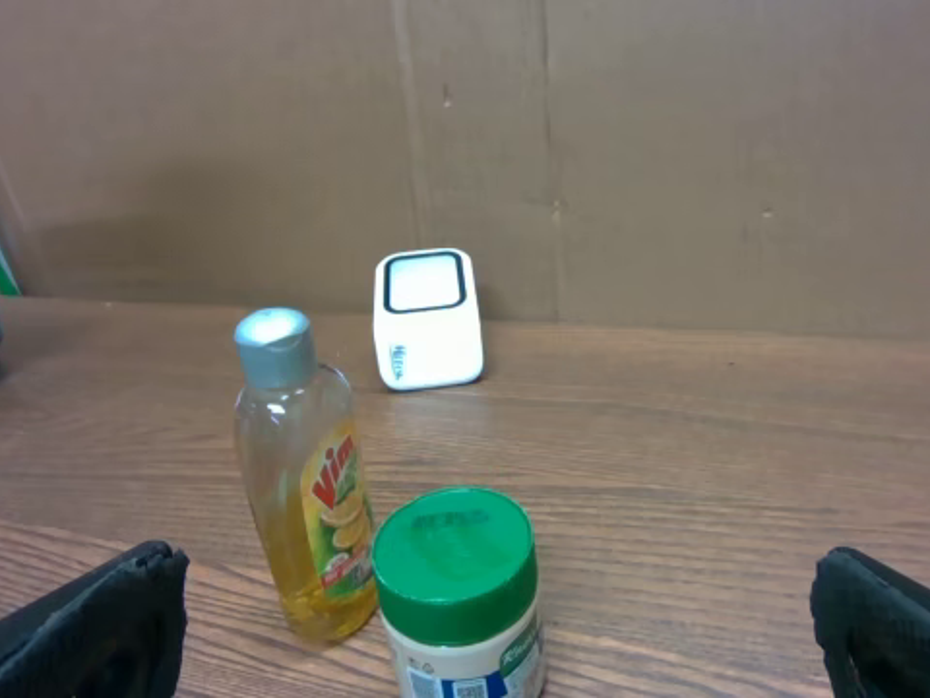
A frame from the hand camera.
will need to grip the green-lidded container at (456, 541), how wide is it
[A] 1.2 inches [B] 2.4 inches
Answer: B
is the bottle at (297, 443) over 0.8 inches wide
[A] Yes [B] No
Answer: A
